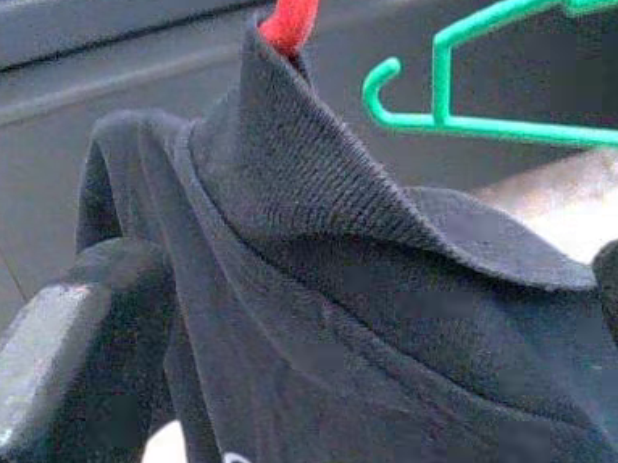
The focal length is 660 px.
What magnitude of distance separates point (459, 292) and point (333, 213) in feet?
0.086

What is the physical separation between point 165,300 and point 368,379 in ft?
0.195

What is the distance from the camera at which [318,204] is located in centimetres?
11.1

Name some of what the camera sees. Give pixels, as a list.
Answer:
- empty green plastic hanger [551, 50]

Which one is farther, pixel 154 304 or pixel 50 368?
pixel 154 304

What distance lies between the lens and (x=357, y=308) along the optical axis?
0.128 metres

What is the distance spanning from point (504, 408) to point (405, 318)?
0.024m

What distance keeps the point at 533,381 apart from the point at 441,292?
0.022m

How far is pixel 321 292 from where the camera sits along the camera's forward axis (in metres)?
0.132

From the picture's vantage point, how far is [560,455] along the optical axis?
4.48 inches

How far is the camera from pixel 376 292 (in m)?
0.123

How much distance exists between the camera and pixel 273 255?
5.33 inches

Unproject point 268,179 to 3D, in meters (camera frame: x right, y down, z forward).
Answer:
(-0.007, -0.009, 0.120)

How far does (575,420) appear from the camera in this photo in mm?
111

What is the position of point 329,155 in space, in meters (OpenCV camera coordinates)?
(0.003, -0.012, 0.108)

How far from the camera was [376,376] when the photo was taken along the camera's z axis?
135 millimetres

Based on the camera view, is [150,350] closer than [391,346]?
Yes
